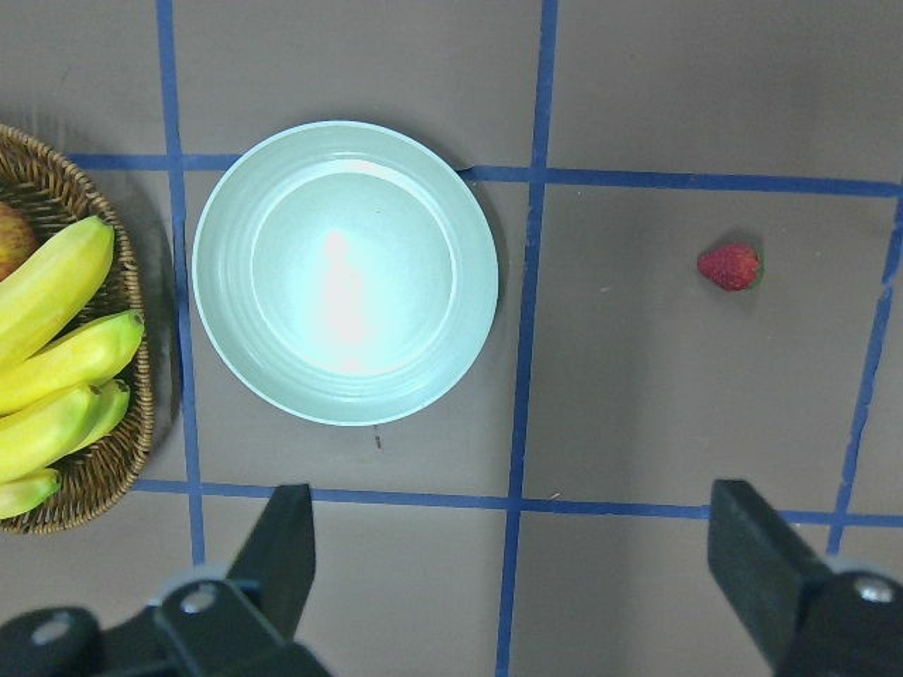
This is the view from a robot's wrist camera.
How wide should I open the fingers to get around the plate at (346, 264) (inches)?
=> Around 7.7 inches.
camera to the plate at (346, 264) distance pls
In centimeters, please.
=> Around 44.0 centimeters.
